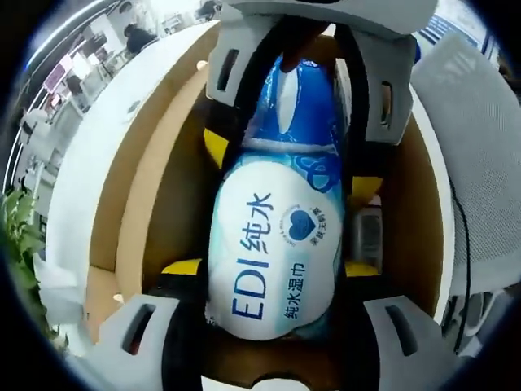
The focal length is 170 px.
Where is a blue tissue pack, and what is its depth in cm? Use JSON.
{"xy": [273, 254], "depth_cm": 8.9}
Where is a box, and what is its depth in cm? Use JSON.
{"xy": [158, 211], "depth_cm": 8.5}
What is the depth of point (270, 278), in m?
0.085
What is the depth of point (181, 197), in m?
0.104
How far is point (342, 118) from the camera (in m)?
0.128
